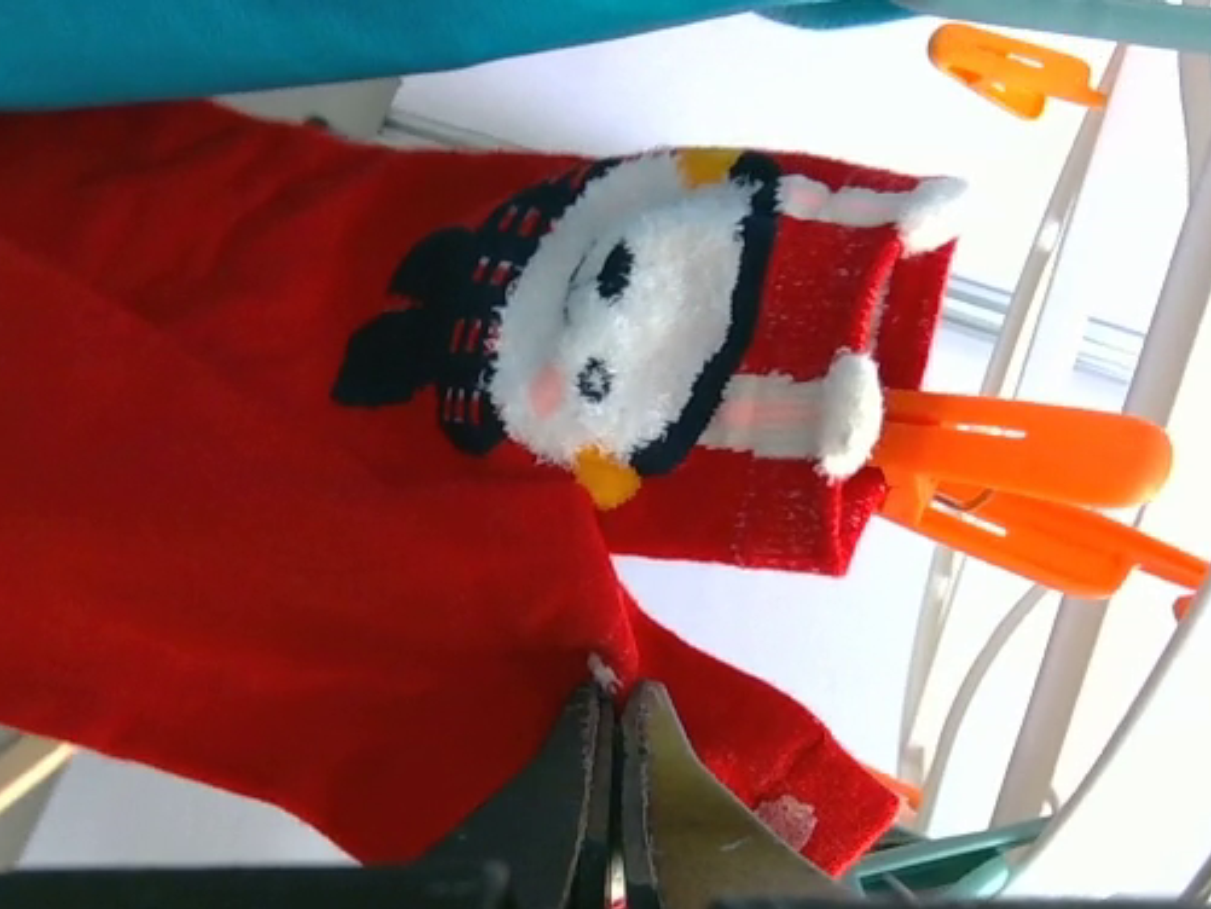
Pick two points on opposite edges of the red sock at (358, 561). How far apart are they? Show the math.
Actual size ~ 12.4 cm
Edge pixels: (335, 842), (392, 151)
Size in the image = sqrt((392 - 335)**2 + (842 - 151)**2) = 693 px
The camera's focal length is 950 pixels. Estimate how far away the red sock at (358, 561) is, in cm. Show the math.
Distance from the camera = focal length * actual size / size in the image = 950 * 12.4 / 693 = 17.0 cm
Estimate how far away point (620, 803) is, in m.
0.098
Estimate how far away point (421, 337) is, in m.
0.163
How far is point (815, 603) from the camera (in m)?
0.738
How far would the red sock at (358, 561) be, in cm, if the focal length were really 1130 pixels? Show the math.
Distance from the camera = focal length * actual size / size in the image = 1130 * 12.4 / 693 = 20.2 cm
